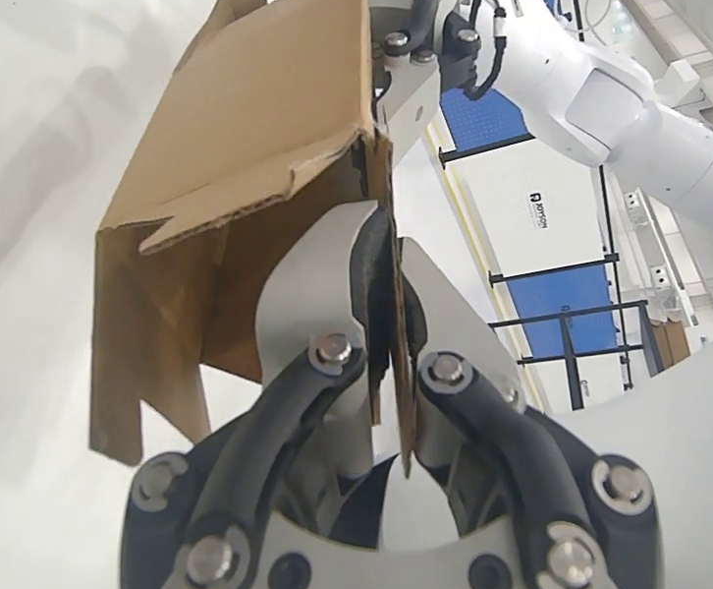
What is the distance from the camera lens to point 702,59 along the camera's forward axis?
4.712 m

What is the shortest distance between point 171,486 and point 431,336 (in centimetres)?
5.3

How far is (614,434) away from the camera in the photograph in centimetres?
42.1

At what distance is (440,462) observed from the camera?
3.58 inches

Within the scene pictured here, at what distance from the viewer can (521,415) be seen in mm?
82

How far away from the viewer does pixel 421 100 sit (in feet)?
0.532

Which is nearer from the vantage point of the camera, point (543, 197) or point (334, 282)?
point (334, 282)

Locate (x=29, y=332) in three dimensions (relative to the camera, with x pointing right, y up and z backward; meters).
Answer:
(-0.159, -0.018, -0.239)

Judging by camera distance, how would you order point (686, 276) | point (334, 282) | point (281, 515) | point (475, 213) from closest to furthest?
1. point (281, 515)
2. point (334, 282)
3. point (475, 213)
4. point (686, 276)

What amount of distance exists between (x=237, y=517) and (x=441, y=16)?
0.187 meters

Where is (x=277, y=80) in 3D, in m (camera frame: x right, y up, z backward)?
(-0.023, 0.062, -0.134)

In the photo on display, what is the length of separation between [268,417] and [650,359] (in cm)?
225.1

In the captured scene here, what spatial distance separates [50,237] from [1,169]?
0.040 m

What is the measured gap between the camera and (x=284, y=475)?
78 millimetres

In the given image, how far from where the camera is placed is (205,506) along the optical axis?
0.070m

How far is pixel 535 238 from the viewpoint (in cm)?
375.3

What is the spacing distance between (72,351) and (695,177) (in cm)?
55.8

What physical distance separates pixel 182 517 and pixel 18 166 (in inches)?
9.53

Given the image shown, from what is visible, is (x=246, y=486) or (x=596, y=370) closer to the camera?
(x=246, y=486)

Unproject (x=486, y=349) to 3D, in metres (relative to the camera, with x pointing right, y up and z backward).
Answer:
(0.026, -0.011, -0.094)

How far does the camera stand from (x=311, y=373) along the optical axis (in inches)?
3.50

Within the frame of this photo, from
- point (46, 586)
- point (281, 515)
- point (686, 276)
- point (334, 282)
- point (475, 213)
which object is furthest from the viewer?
point (686, 276)

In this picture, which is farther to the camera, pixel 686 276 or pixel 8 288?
pixel 686 276
